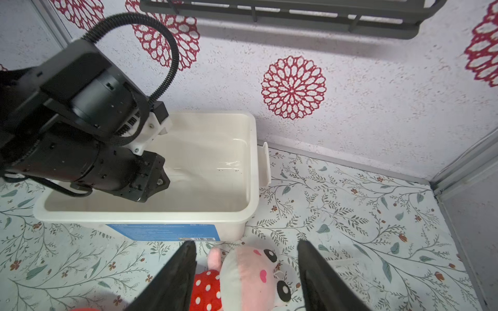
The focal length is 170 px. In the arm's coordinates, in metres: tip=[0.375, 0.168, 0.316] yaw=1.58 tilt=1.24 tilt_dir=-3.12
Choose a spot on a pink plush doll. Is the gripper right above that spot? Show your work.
Pink plush doll: pixel (239, 285)
Spot straight below the gripper: (249, 301)
Error right in the image: about -0.015 m
Error up in the image: about 0.018 m
Image right, in the arm's axes = (cos(yaw), sin(yaw)) = (cos(1.58), sin(1.58)) = (-0.009, 1.000)
Image up, in the arm's axes = (-sin(yaw), cos(yaw)) = (-1.000, -0.009)
Move = error right * image right + error up * image up = -0.015 * (-0.009, 1.000) + 0.018 * (-1.000, -0.009) = (-0.018, -0.015) m
Goal = tip + move = (0.375, 0.168) + (-0.018, -0.015) = (0.357, 0.153) m
Length of the move = sqrt((-0.018)^2 + (-0.015)^2) = 0.023 m
Lined up (within 0.02 m)? 0.023 >= 0.02, so no
